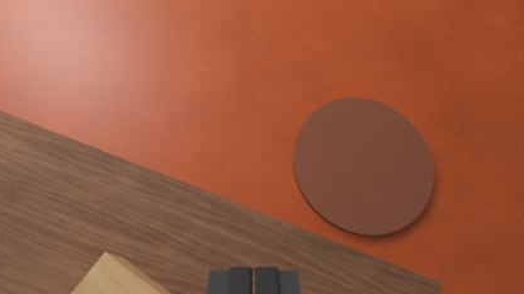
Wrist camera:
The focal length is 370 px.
Prompt: The coaster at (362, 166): nearer than 40 cm to the end effector's fingertips? Write 1 for yes and 0 for no.
Response: 1

Prompt: how far to the surface at (29, 121) from the fingertips
(Unit: centimeters) No need to be exact.
Response: 21

Prompt: Which way to the surface at (320, 259) from the tool tip, left or right?
Response: right

